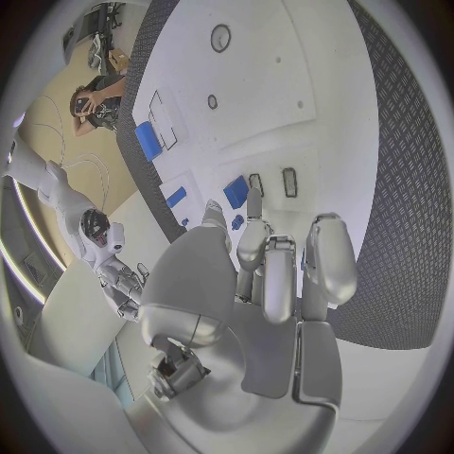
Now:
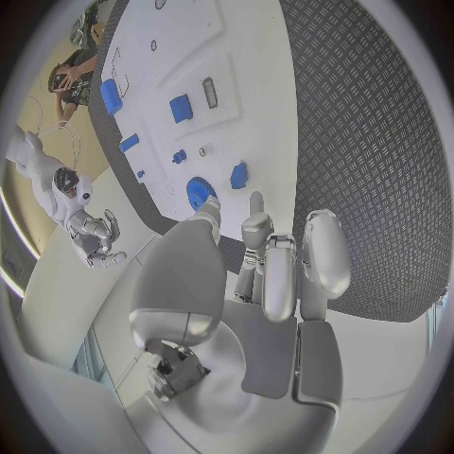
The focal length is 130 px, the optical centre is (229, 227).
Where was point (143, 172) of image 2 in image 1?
[187, 220]
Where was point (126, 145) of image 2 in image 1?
[171, 201]
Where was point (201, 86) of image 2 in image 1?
[281, 173]
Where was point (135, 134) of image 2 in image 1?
[182, 188]
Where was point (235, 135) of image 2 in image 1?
[308, 223]
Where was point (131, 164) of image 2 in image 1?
[173, 209]
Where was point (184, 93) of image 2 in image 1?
[256, 172]
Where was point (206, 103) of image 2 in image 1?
[283, 190]
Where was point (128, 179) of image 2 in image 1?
[164, 216]
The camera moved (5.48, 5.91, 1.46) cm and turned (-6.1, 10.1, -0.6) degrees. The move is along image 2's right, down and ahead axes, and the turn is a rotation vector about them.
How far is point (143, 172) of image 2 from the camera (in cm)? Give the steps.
In image 1: (187, 220)
Lens distortion: too large to triangulate
Estimated depth ≈ 24.6 cm
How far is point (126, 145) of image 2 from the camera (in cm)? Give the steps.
In image 1: (171, 201)
Lens distortion: too large to triangulate
Estimated depth ≈ 16.8 cm
